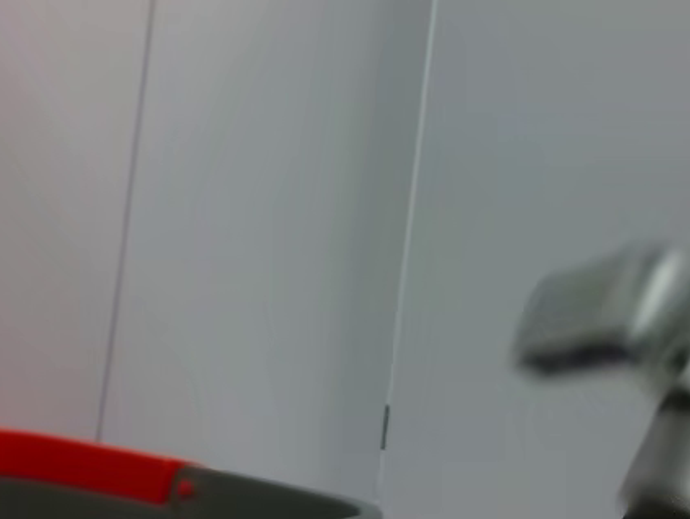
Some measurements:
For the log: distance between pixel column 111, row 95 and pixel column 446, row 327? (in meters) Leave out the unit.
0.441
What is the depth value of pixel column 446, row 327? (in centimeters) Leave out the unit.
95.3
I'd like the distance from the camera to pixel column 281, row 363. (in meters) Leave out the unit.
0.805
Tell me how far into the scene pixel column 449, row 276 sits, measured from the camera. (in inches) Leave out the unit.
37.8
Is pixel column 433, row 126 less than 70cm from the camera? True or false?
False
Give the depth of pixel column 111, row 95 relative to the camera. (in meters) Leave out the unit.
0.624
